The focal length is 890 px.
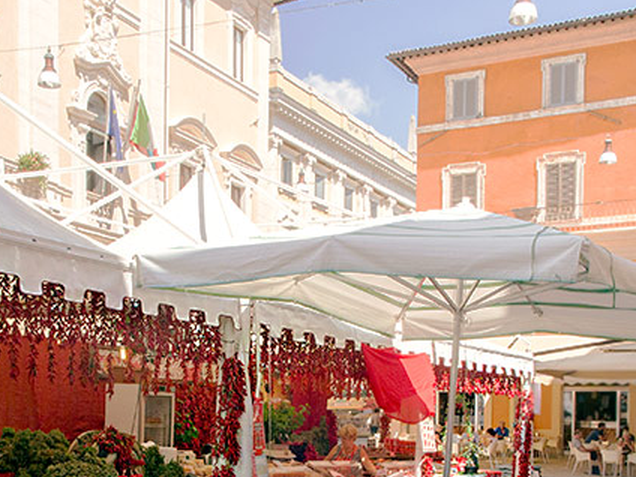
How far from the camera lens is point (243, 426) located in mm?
6939

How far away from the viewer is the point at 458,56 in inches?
1124

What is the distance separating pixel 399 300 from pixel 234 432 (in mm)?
1728

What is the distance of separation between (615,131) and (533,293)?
70.5ft

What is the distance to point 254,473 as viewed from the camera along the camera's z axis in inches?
274

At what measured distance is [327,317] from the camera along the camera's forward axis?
8360mm

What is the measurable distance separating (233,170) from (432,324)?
95.7 inches

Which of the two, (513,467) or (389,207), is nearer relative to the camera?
(513,467)

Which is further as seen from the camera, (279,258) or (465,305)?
(465,305)

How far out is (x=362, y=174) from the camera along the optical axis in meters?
31.7

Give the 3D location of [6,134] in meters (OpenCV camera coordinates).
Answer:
(-5.23, -1.76, 14.81)

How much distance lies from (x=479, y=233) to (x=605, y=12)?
75.8 ft

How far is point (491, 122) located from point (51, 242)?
23.7m

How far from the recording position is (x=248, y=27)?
74.0 feet

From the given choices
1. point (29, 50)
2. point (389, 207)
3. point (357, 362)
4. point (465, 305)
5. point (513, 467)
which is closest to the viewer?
point (465, 305)

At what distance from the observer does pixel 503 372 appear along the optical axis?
12112mm

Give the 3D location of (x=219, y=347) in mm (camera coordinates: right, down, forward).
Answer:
(-788, 872, 7093)

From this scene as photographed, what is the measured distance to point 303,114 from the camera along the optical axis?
26.4 metres

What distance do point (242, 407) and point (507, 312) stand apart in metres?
2.40

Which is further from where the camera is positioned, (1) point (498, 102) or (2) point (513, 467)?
(1) point (498, 102)

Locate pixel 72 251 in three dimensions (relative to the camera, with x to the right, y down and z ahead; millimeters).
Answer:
(-1599, 82, 5740)

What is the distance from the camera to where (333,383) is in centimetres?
901

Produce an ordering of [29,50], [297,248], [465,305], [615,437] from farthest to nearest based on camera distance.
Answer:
[615,437]
[29,50]
[465,305]
[297,248]
